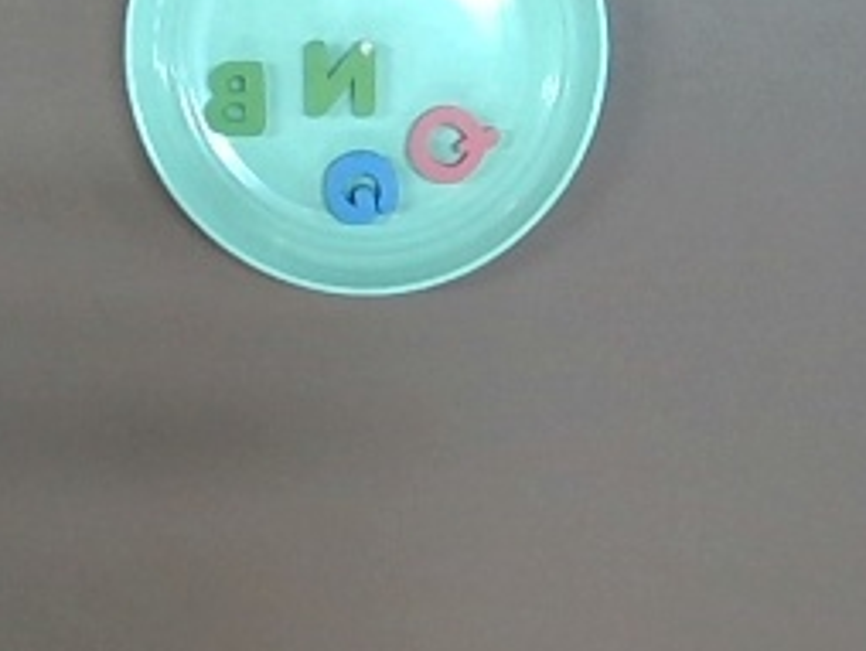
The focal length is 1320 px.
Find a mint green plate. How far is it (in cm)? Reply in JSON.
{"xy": [369, 25], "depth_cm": 56.1}
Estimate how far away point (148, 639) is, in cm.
64.4
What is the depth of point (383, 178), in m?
0.574
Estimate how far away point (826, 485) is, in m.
0.612
